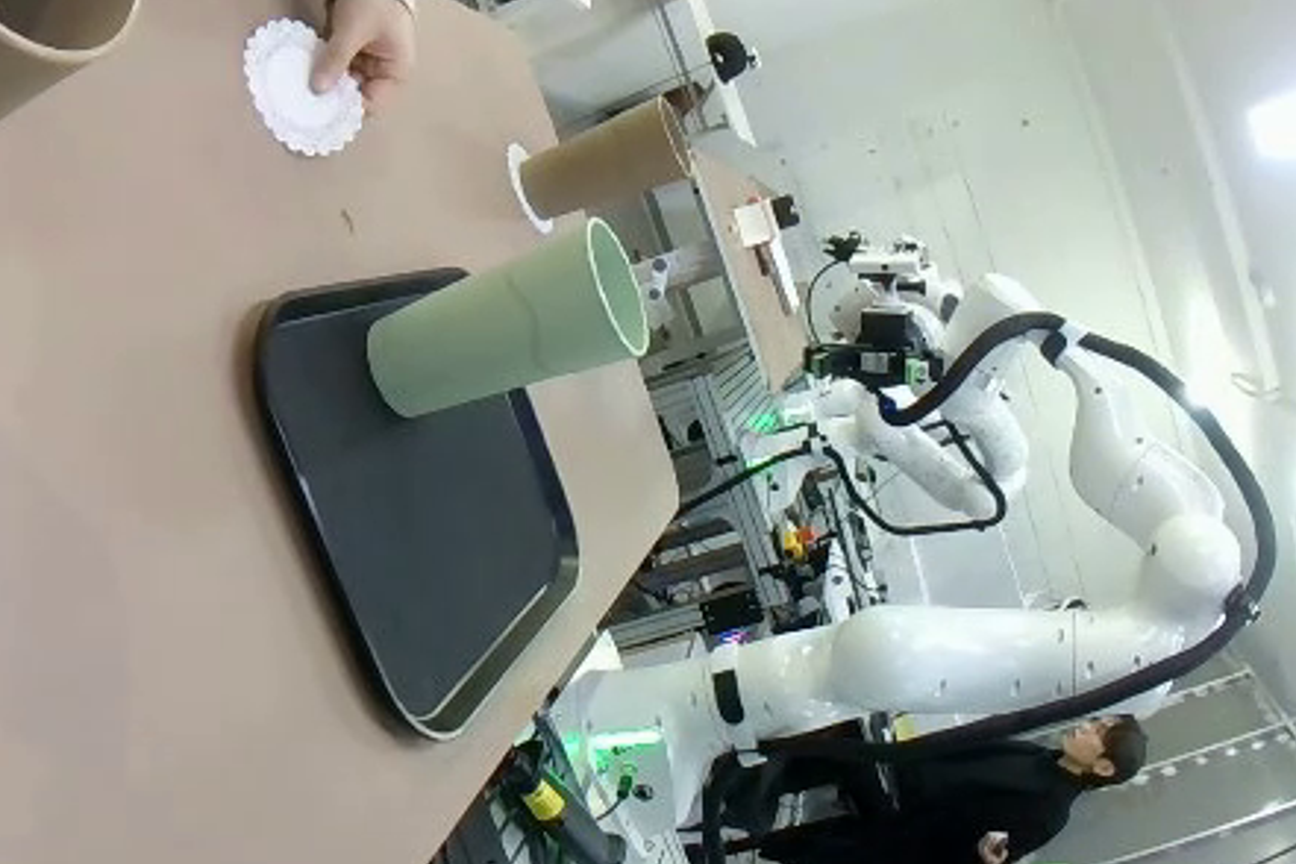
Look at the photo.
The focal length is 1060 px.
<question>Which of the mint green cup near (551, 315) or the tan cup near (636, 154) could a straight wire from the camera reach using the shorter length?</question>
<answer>the mint green cup</answer>
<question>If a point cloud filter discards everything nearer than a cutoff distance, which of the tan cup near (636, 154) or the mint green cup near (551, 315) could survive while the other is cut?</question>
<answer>the tan cup</answer>
